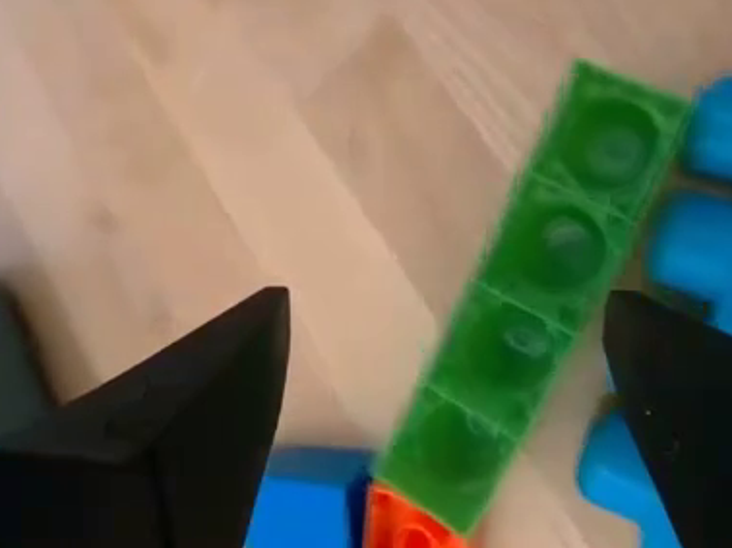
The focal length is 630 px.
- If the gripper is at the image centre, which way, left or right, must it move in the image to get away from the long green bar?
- Left.
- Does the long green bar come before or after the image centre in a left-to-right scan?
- After.
